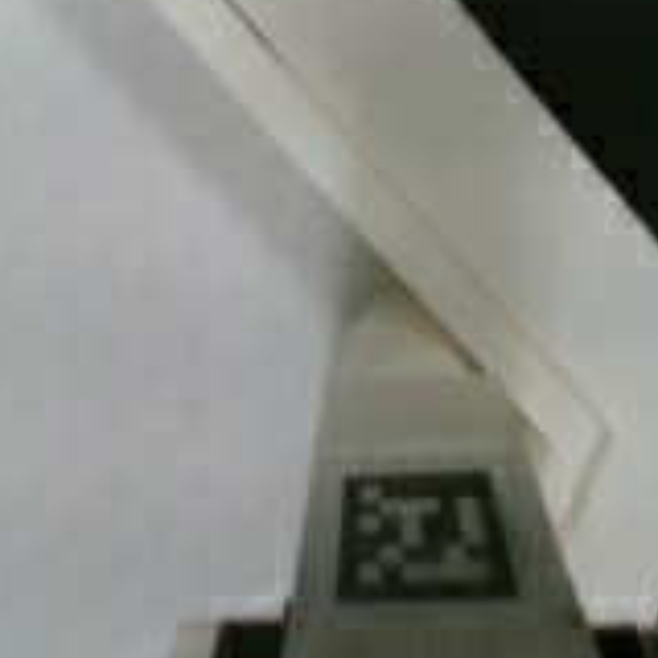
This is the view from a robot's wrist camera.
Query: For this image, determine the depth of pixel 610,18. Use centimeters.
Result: 13.1
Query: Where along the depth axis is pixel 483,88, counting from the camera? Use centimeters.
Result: 10.6
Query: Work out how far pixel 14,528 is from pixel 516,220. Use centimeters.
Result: 11.4
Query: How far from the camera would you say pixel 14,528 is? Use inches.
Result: 5.9
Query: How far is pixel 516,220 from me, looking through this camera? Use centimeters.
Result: 10.9
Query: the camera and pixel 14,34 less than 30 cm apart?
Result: yep
